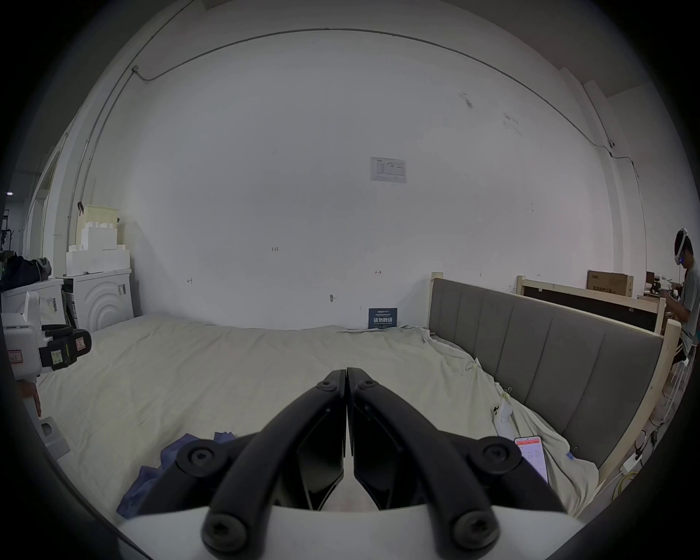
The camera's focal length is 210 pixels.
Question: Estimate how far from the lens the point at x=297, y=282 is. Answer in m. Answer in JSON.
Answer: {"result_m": 1.174}

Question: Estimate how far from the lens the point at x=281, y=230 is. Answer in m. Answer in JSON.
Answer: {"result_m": 1.138}

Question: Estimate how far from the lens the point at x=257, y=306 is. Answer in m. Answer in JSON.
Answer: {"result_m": 1.168}

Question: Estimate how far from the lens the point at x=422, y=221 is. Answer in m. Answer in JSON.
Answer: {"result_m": 1.183}

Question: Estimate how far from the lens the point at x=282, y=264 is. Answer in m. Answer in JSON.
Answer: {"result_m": 1.158}

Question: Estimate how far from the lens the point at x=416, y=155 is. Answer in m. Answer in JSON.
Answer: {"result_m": 1.134}

